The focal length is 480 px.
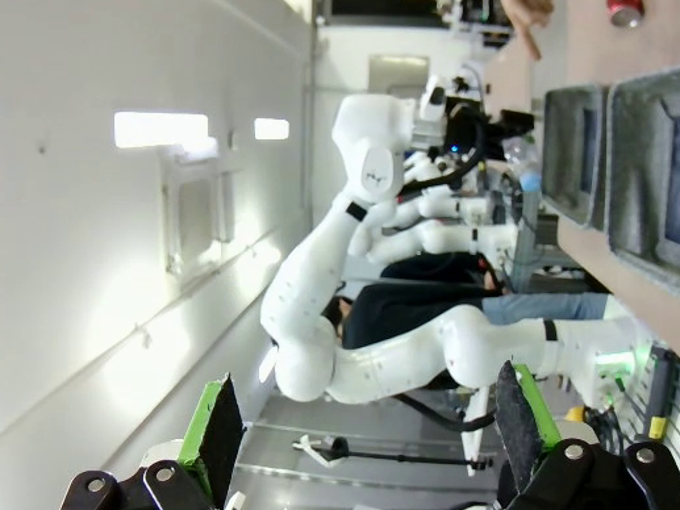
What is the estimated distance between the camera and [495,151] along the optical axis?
746 millimetres

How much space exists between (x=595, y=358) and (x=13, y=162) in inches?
79.53

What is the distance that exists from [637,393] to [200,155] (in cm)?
291.0

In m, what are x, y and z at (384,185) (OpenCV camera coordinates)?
(0.073, -0.112, 0.778)

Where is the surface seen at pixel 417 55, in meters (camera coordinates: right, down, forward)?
(0.925, -2.373, 5.372)

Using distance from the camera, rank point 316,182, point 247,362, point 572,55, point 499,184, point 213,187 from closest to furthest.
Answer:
1. point 572,55
2. point 499,184
3. point 213,187
4. point 247,362
5. point 316,182

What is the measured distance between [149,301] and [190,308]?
0.47 meters

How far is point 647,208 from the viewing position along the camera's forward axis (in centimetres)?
52.5

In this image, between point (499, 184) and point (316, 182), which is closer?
point (499, 184)

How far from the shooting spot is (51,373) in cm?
183.3

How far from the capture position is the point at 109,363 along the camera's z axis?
2.23 meters

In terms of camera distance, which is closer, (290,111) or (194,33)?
(194,33)

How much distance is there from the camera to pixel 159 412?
2.71 meters

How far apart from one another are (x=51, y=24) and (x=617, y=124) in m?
2.13

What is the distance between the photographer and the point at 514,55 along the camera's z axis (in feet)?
6.02

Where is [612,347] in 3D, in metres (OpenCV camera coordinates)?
(0.530, 0.181, 0.825)

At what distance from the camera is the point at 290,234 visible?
4.92 meters

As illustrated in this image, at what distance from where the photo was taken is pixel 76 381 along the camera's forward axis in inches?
77.33

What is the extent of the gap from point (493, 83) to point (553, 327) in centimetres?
175.8

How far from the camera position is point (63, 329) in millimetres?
1920

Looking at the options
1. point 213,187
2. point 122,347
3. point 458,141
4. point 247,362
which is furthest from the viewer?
point 247,362

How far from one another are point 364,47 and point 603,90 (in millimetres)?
5320

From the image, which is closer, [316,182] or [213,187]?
[213,187]
